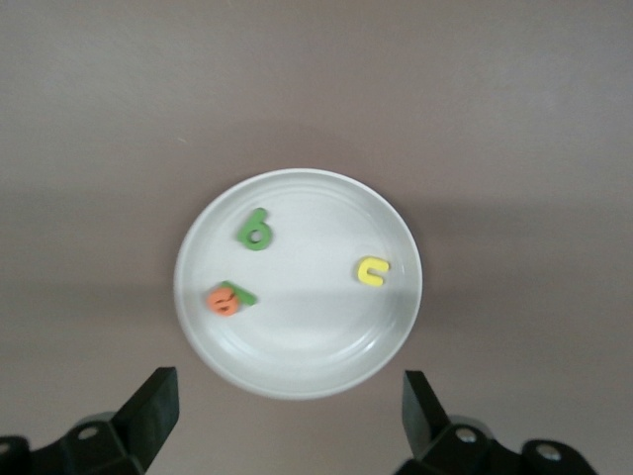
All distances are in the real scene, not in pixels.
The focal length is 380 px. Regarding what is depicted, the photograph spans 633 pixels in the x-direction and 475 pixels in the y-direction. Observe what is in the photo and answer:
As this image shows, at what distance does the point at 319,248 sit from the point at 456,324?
0.146 meters

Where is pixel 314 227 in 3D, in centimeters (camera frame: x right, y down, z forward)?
(-0.4, -1.0, 31.5)

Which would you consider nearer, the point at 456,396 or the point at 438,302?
the point at 438,302

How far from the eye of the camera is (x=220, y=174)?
0.996 feet

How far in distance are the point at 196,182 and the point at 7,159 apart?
0.143 meters

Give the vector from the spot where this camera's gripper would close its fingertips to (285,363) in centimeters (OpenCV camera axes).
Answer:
(-2.0, 5.3, 18.2)

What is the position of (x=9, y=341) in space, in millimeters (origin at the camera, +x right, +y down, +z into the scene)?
(-269, 89, 330)

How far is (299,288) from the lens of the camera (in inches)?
12.96

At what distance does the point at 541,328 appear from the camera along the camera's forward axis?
356mm

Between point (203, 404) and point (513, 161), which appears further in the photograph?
point (203, 404)

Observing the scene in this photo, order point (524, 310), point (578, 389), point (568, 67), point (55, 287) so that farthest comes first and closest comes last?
1. point (578, 389)
2. point (524, 310)
3. point (55, 287)
4. point (568, 67)

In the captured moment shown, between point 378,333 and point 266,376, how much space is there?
0.107 meters

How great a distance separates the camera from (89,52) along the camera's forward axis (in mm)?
276

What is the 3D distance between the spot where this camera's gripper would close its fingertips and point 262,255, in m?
0.166

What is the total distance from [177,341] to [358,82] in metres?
0.267

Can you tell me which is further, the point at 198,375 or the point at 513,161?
the point at 198,375

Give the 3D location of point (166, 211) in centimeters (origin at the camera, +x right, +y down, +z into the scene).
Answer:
(-12.3, -2.2, 30.9)

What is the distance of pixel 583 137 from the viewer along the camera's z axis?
1.023 ft

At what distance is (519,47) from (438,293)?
0.681 ft

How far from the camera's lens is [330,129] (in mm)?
299

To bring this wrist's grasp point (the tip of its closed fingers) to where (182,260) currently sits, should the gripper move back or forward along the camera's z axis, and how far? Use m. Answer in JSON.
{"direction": "forward", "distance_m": 0.137}

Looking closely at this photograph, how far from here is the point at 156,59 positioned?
11.00 inches

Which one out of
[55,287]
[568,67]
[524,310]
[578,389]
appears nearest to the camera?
[568,67]

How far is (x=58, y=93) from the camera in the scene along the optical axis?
281mm

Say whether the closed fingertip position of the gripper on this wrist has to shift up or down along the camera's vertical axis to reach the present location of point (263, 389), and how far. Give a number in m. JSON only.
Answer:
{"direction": "down", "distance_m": 0.073}

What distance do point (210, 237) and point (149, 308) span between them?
9.0 cm

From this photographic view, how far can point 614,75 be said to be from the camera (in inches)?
11.83
